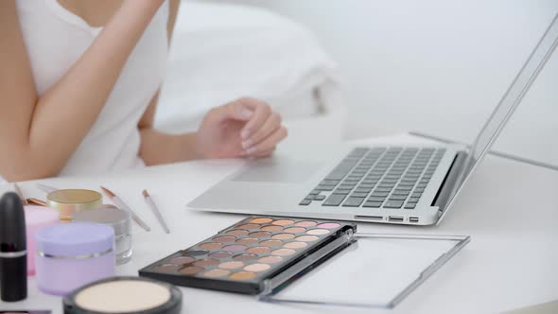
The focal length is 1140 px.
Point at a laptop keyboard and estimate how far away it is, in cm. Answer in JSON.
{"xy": [378, 179], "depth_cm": 109.8}
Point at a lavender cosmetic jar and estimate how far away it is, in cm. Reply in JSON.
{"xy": [74, 255], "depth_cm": 80.1}
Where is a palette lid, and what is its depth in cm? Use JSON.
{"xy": [364, 270], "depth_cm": 86.5}
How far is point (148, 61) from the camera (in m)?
1.380
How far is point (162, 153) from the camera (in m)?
1.428
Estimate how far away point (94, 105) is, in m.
1.217
